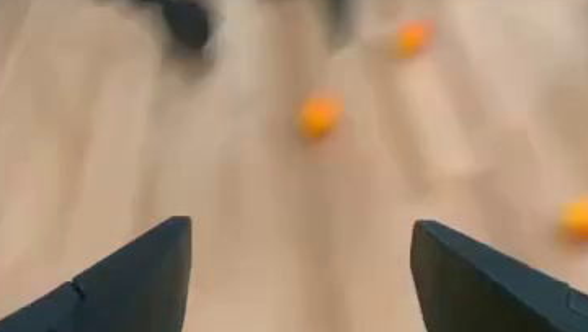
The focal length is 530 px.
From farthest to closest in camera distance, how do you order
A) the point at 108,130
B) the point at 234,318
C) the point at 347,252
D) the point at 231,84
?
the point at 231,84, the point at 108,130, the point at 347,252, the point at 234,318

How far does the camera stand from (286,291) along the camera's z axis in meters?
0.356

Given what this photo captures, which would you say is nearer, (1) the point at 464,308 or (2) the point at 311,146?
(1) the point at 464,308

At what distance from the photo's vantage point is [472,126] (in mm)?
474

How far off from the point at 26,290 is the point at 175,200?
0.384 feet

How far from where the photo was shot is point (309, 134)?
452mm

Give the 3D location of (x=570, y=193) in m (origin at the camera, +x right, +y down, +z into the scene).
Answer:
(0.218, 0.022, 0.431)

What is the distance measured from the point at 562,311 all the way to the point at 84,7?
0.576 metres

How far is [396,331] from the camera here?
0.345 m

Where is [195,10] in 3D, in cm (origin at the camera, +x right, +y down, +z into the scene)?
(-6.1, -9.6, 32.1)

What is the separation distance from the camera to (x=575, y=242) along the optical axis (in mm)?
400

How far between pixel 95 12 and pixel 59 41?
0.059 metres

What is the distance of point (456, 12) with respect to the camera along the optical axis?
593 millimetres

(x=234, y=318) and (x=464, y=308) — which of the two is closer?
(x=464, y=308)

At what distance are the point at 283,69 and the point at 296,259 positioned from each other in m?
0.206

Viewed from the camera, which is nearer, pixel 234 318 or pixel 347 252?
pixel 234 318

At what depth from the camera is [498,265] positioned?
0.084 meters

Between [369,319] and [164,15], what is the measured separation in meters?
0.227

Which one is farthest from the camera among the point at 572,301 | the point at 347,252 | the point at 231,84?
the point at 231,84

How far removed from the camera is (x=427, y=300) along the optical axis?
0.100 meters

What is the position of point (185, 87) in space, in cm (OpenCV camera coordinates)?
(-10.0, -7.2, 47.9)

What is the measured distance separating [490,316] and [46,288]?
0.330m

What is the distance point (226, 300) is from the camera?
0.348 metres
